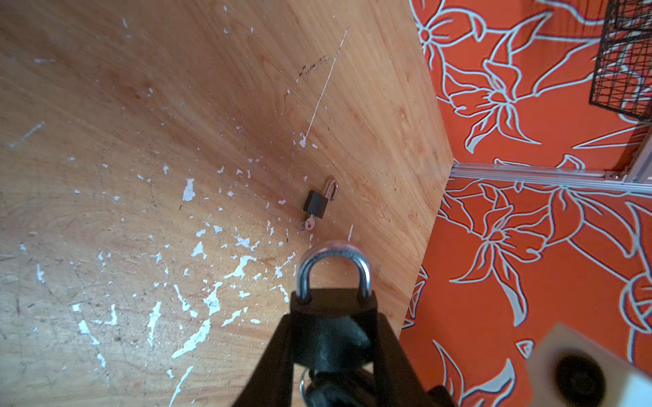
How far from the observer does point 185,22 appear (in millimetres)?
190

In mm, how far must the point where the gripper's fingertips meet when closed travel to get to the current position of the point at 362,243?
342

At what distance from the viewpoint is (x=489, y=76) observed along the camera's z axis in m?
0.519

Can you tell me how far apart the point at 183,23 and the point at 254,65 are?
0.065 metres

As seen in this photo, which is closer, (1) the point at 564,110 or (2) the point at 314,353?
(2) the point at 314,353

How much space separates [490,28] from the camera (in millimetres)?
443

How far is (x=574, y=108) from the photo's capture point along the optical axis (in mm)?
496

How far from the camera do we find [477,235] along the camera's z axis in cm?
70.1

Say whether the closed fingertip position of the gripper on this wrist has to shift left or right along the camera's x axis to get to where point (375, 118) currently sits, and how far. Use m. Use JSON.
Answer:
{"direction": "right", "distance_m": 0.079}

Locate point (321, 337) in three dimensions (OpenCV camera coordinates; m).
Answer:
(-0.004, 0.049, 0.084)

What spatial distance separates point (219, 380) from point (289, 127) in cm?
28.0

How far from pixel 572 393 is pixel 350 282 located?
0.335 meters

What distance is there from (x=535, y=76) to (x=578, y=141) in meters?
0.219

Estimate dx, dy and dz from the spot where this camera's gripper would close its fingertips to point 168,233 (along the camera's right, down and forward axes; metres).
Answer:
(-0.142, -0.020, 0.107)

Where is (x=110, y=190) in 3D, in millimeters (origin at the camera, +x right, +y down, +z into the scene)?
(-165, -4, 170)

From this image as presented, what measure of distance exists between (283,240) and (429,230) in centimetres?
52.4

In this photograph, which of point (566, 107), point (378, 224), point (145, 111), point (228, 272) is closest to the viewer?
point (145, 111)

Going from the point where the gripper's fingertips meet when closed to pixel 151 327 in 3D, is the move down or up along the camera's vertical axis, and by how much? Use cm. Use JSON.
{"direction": "down", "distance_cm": 5.7}

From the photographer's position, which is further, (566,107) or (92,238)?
(566,107)

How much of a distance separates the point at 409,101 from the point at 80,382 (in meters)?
0.571

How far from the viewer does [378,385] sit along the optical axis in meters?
0.081

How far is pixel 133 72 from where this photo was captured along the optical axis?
0.172 m

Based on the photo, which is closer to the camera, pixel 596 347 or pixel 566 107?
pixel 596 347

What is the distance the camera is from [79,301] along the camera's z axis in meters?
0.166

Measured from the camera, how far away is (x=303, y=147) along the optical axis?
29.7 cm

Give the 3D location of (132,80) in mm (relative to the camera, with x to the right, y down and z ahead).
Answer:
(-150, -81, 171)

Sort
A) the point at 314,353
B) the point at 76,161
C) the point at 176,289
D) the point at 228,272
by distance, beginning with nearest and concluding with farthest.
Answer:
the point at 314,353 → the point at 76,161 → the point at 176,289 → the point at 228,272
